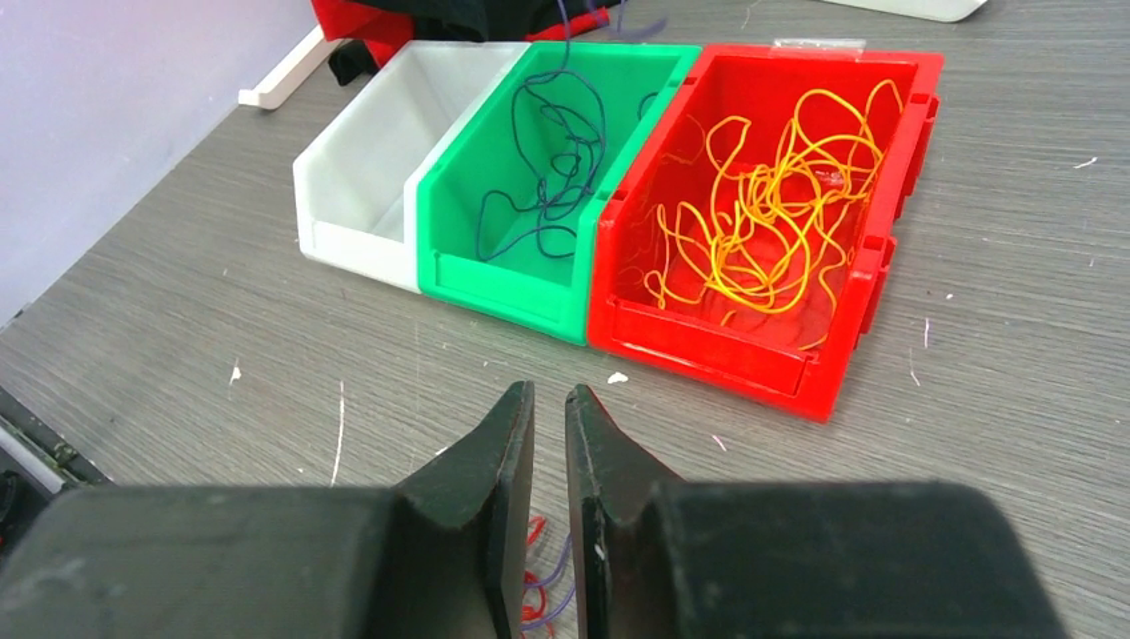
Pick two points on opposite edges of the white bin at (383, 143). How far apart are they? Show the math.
Actual size ~ 18.4 cm
Edges: (338, 266), (438, 43)
Size in pixels = sqrt((438 - 338)**2 + (266 - 43)**2) = 244 px
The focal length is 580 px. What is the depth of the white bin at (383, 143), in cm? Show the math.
Distance = focal length * actual size / size in pixels = 580 * 18.4 / 244 = 43.7 cm
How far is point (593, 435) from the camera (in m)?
0.104
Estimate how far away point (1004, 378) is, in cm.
25.7
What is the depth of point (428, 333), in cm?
37.7
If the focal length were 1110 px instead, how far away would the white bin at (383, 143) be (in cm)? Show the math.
Distance = focal length * actual size / size in pixels = 1110 * 18.4 / 244 = 83.7 cm
